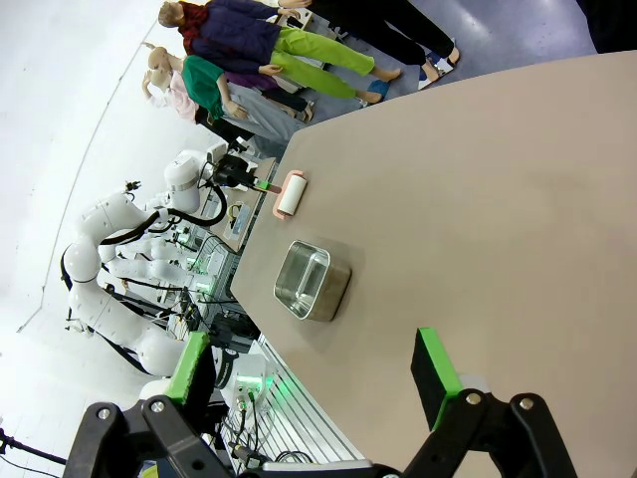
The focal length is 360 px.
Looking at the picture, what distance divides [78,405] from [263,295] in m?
3.406

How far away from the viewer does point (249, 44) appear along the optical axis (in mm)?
2191

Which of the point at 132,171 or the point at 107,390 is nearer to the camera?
the point at 107,390

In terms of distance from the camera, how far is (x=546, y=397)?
26.9 centimetres

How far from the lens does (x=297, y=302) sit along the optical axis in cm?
71.9

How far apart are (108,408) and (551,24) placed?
2.066 metres

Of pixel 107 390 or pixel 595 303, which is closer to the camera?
pixel 595 303

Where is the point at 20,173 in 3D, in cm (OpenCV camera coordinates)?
(-349.7, -83.7, 310.8)

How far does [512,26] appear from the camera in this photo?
1.548m

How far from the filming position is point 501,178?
0.412 meters

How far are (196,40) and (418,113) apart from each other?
221.9cm

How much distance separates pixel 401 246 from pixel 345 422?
278 mm

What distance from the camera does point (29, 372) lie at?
8.984 feet

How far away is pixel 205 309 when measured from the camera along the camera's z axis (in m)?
2.062

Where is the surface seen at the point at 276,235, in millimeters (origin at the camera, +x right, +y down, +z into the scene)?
(-122, -28, 998)

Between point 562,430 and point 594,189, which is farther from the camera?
point 594,189

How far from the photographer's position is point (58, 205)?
339.4cm
